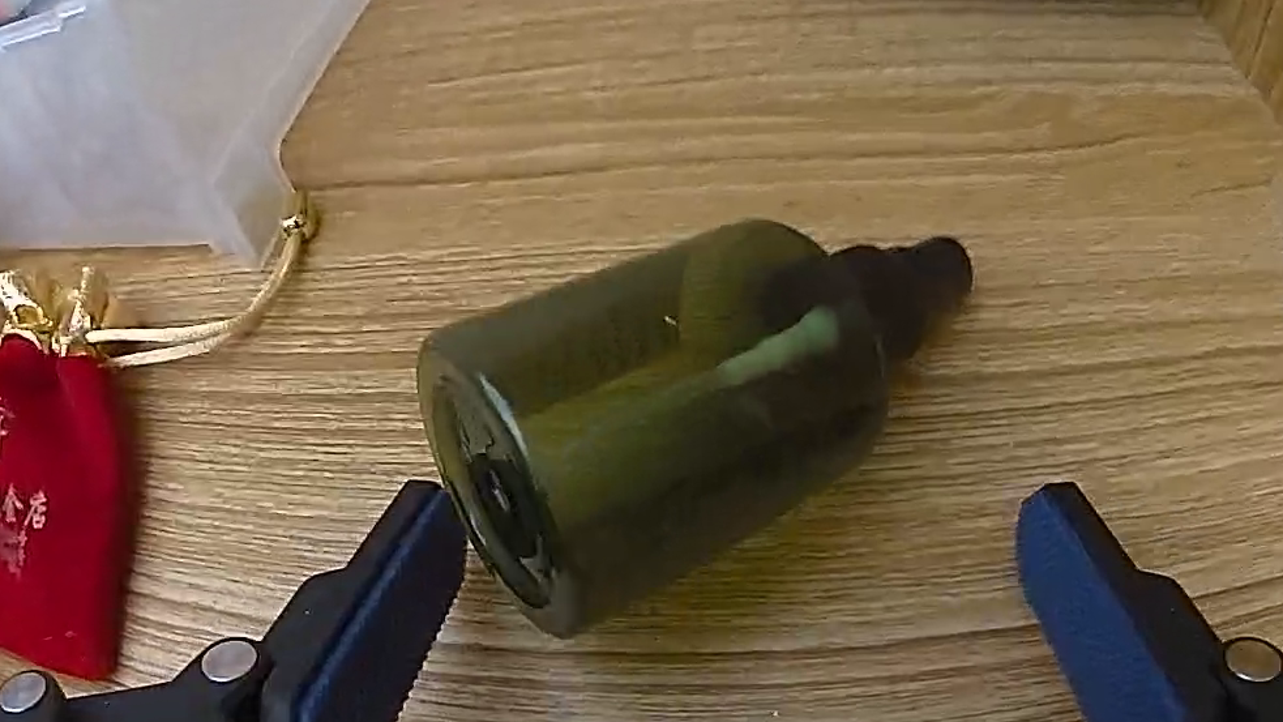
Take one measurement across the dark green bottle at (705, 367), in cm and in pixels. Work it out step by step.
True size ~ 3.8 cm
Endpoints: (653, 252), (774, 518)
Size in pixels = sqrt((774 - 653)**2 + (518 - 252)**2) = 292 px
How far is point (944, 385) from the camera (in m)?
0.138
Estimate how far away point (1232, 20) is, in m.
0.199
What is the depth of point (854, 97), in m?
0.190
